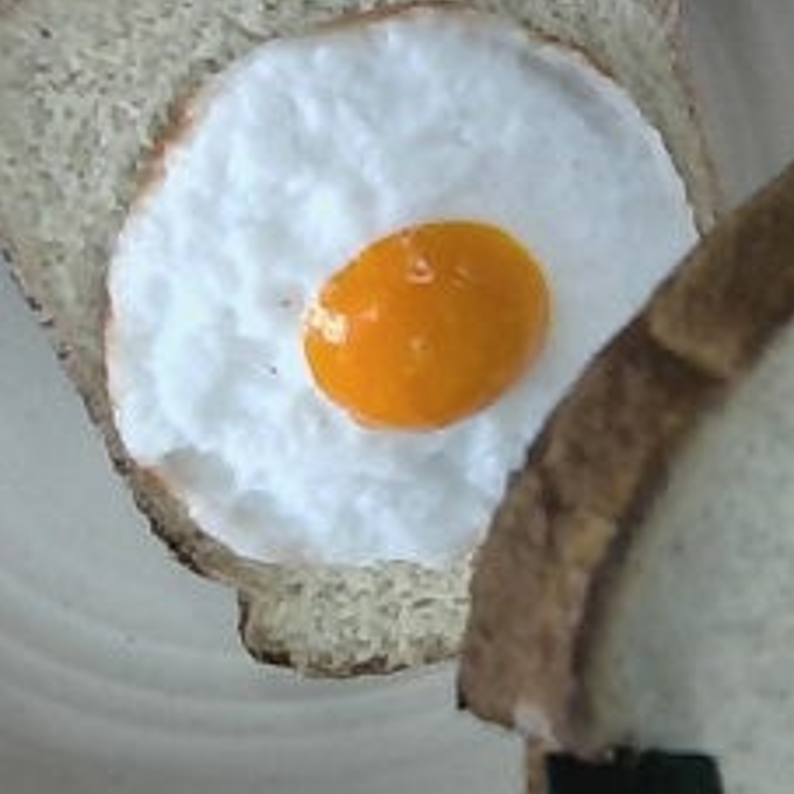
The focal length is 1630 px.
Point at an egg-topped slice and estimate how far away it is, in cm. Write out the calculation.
Pixel: (403, 215)
Edge pixels: (194, 515), (535, 41)
Span in pixels = sqrt((535 - 194)^2 + (515 - 41)^2) = 584 px
Real span ≈ 8.7 cm
Distance = focal length * real span / span in pixels = 1630 * 8.7 / 584 = 24.3 cm
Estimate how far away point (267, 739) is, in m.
0.28
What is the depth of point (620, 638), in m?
0.15
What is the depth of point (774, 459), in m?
0.15
